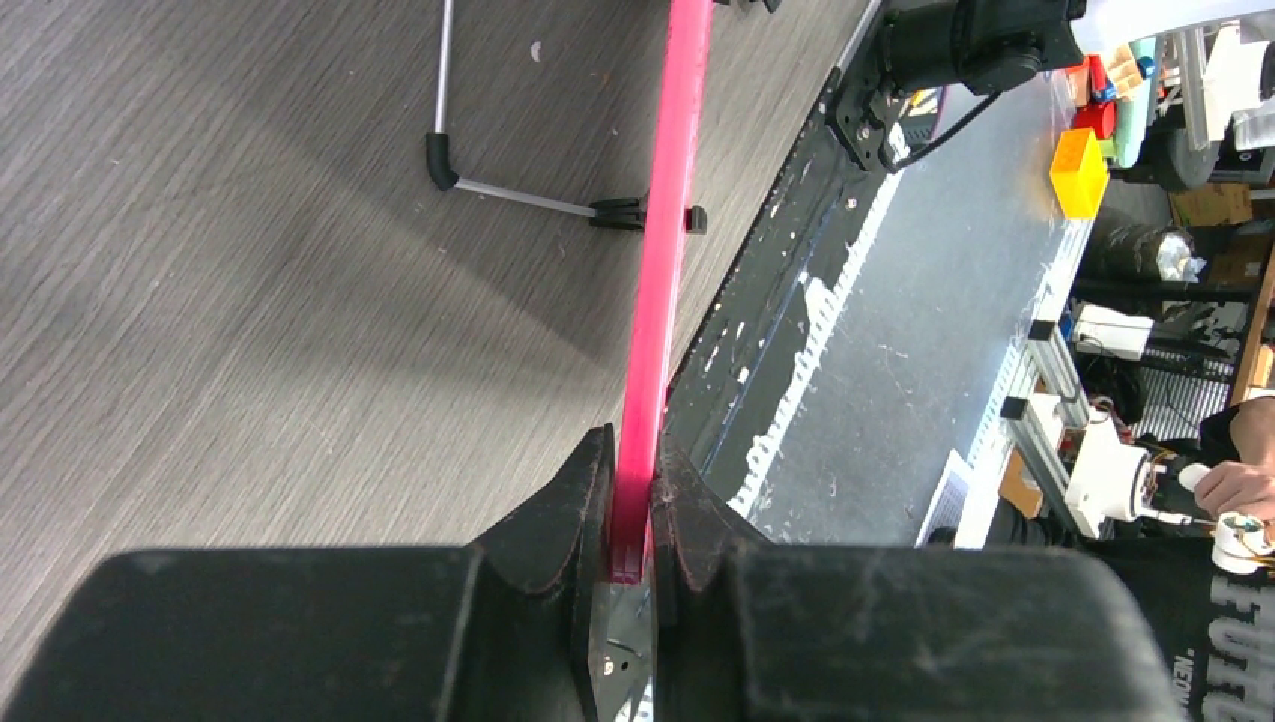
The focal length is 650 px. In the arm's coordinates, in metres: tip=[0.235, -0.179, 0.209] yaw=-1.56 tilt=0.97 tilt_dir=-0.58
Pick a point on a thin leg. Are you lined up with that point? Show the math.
Thin leg: at (525, 197)
Going straight down, the gripper lands at: (364, 364)
Gap right in the picture ≈ 0.084 m
Gap up in the picture ≈ 0.082 m
Picture right, in the arm's axes = (cos(yaw), sin(yaw)) = (cos(-1.56), sin(-1.56)) = (0.011, -1.000)
Picture up, in the arm's axes = (-sin(yaw), cos(yaw)) = (1.000, 0.011)
Move = gap right × picture right + gap up × picture up = 0.084 × (0.011, -1.000) + 0.082 × (1.000, 0.011) = (0.083, -0.083) m
Target = tip + move = (0.235, -0.179) + (0.083, -0.083) = (0.318, -0.262) m
Distance to move = √(0.083² + (-0.083)²) = 0.117 m
Lined up (within 0.02 m)? 0.117 ≥ 0.02, so no
